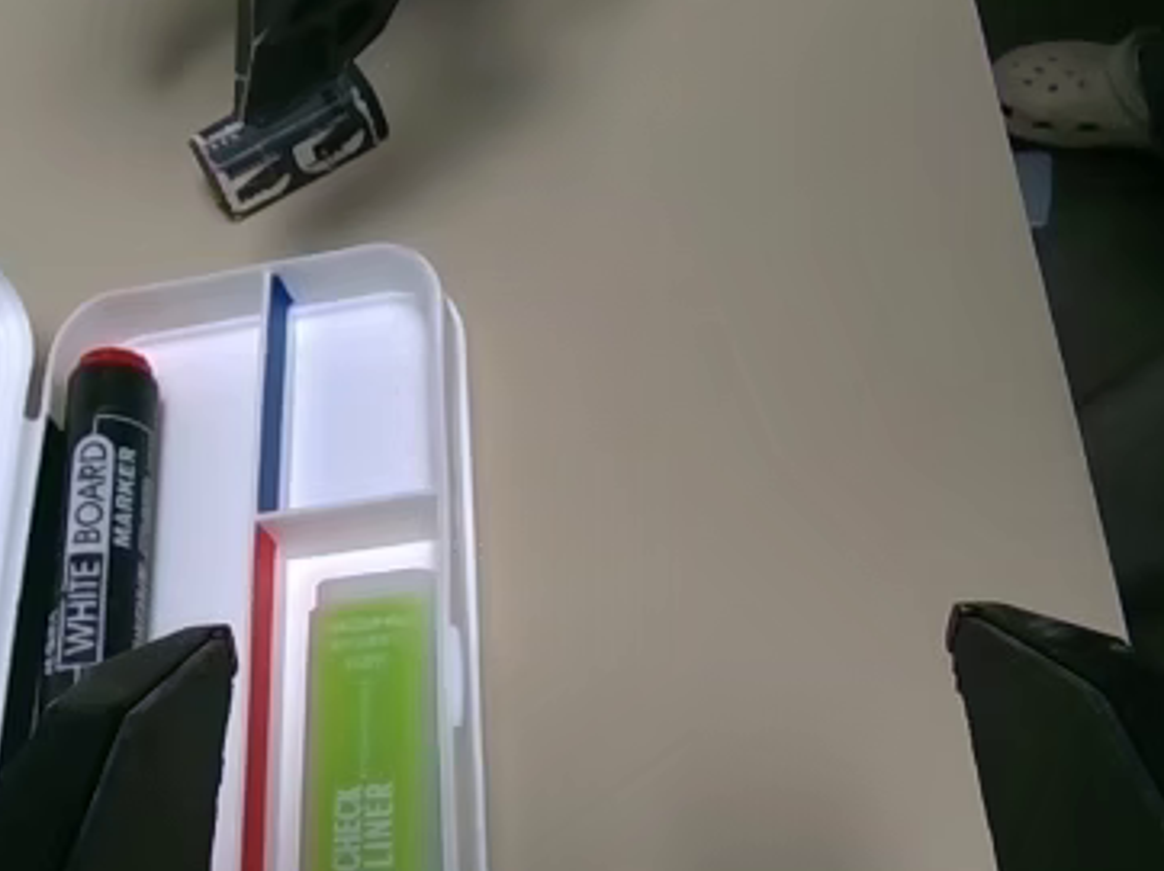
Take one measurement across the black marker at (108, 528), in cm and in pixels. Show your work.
Real size ≈ 1.7 cm
Edges: (62, 525), (152, 532)
Size in pixels = √((152 - 62)² + (532 - 525)²) = 90 px
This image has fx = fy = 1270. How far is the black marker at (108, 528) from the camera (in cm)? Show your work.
Depth = focal length · real size / size in pixels = 1270 · 1.7 / 90 = 24.0 cm
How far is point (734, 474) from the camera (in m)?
0.24
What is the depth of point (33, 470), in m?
0.25
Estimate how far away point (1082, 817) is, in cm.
9.2
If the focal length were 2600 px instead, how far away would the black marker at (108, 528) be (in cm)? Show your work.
Depth = focal length · real size / size in pixels = 2600 · 1.7 / 90 = 49.1 cm
